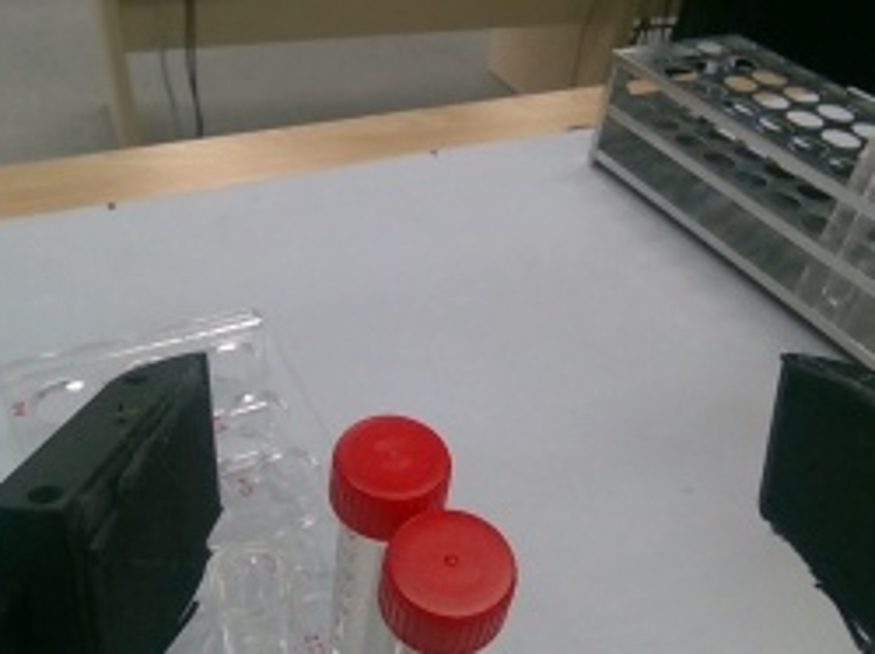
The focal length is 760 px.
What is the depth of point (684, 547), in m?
0.279
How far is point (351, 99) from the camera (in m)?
2.116
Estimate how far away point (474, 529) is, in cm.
12.1
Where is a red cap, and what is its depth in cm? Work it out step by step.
Pixel: (446, 589)
Opposite edges: (383, 568), (508, 600)
Span in the image = √((508 - 383)² + (600 - 568)²) = 129 px
True span ≈ 1.9 cm
Depth = focal length · true span / span in the image = 760 · 1.9 / 129 = 11.2 cm
